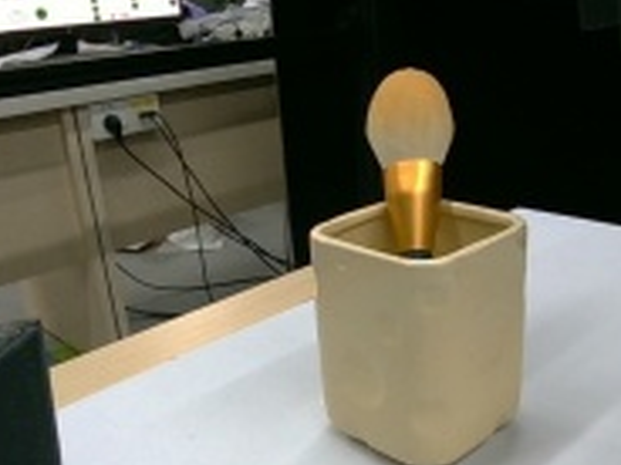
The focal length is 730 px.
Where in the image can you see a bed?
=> not in view
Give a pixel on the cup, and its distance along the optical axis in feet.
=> x=416, y=335, 1 foot
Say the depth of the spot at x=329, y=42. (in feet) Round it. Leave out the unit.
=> 5
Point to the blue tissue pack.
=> not in the image
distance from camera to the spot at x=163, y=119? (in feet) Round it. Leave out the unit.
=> 5
